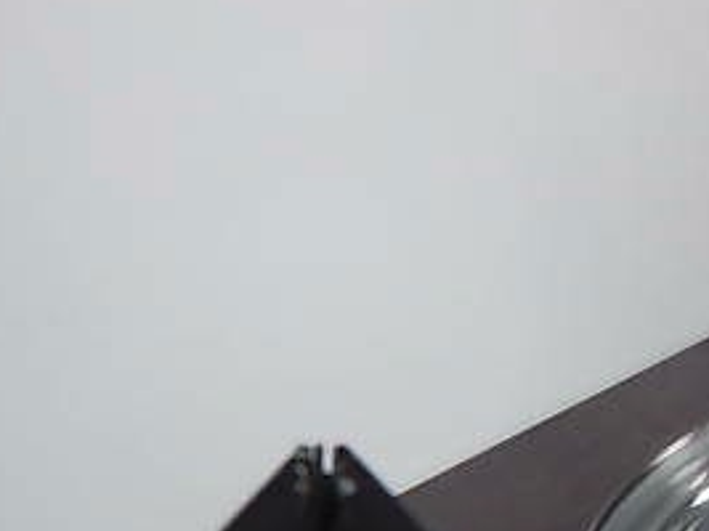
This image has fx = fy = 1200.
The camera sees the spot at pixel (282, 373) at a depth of 871 millimeters.
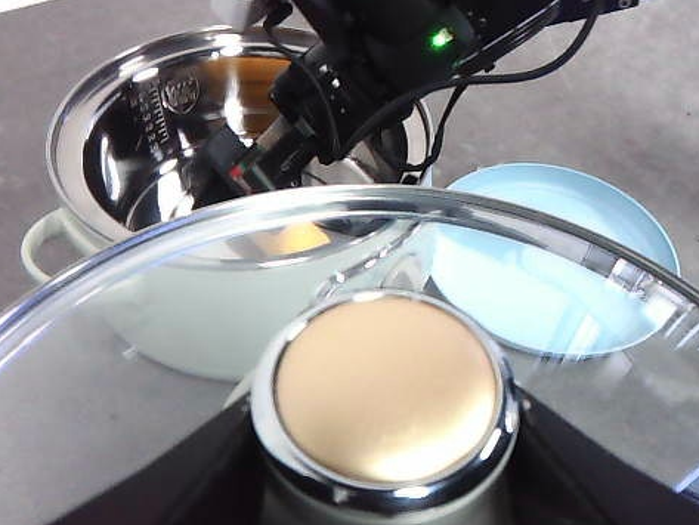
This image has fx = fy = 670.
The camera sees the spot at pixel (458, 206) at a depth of 198 millimeters.
